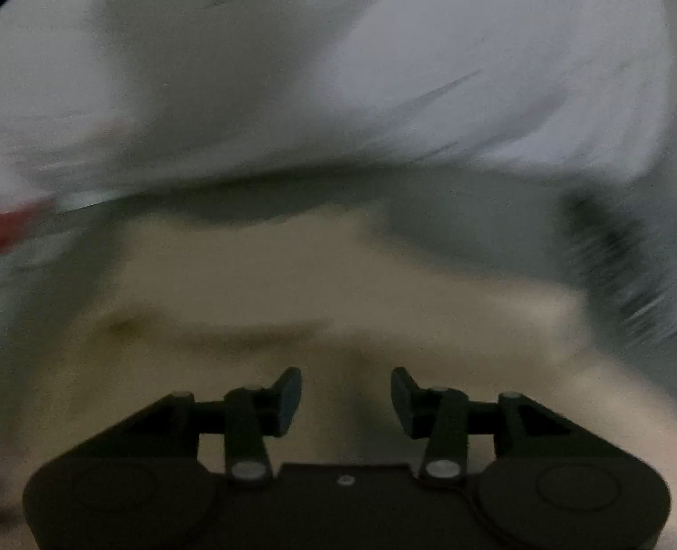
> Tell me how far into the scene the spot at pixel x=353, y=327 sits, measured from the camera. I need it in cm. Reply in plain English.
The spot at pixel x=353, y=327 sits about 27.8cm away.
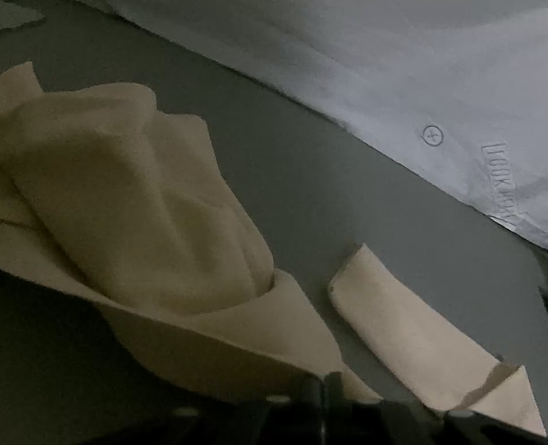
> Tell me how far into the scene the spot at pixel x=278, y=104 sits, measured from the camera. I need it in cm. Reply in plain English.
The spot at pixel x=278, y=104 sits about 53.6cm away.
